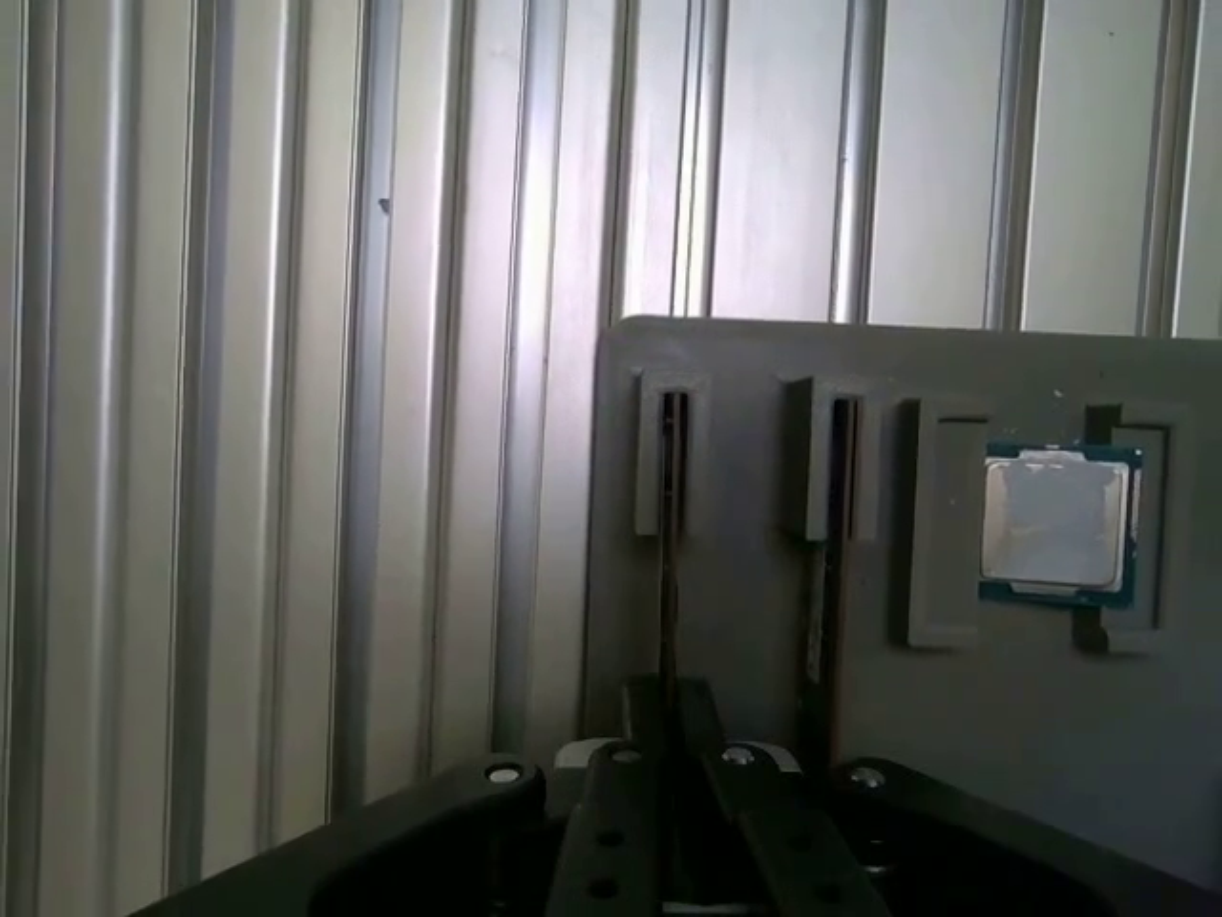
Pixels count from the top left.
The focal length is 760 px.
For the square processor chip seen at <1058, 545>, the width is 0.033 m.
